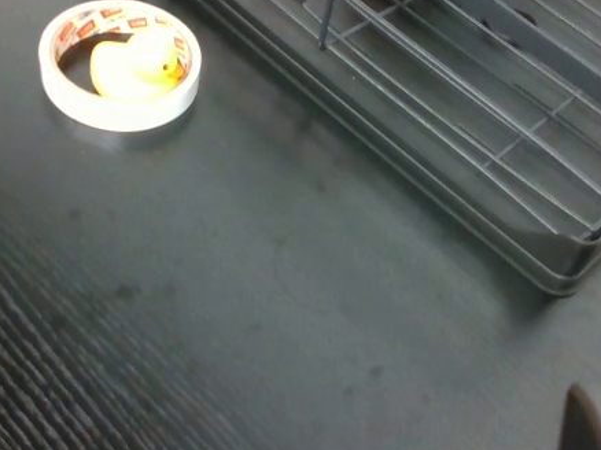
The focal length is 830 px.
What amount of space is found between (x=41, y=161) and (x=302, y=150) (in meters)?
0.148

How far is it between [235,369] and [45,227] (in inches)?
4.88

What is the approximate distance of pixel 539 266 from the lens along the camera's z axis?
46.6 centimetres

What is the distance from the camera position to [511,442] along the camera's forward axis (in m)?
0.409

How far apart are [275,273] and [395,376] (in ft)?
0.269

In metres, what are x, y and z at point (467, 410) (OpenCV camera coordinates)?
(0.082, 0.092, 0.414)

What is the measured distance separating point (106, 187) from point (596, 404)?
37.5cm

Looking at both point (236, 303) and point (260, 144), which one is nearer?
point (236, 303)

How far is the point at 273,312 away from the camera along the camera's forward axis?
0.426m

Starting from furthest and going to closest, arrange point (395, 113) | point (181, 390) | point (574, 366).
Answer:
point (395, 113), point (574, 366), point (181, 390)

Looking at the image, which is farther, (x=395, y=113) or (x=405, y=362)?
(x=395, y=113)

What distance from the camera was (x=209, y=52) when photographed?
527 mm

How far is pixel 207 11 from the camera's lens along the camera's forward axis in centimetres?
54.8

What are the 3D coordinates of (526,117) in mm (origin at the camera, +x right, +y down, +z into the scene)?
(144, -69, 532)

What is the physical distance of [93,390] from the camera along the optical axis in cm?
38.3

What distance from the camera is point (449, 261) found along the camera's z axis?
18.41 inches

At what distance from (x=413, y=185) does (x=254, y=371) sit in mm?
158

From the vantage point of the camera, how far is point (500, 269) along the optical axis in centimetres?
47.2

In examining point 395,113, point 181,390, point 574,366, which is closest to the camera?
point 181,390

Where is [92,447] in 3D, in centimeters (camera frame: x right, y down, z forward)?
(-9.1, 9.8, 36.8)

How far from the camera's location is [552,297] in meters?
0.467

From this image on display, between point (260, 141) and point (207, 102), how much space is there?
0.042 metres

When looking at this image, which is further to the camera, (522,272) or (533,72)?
(533,72)
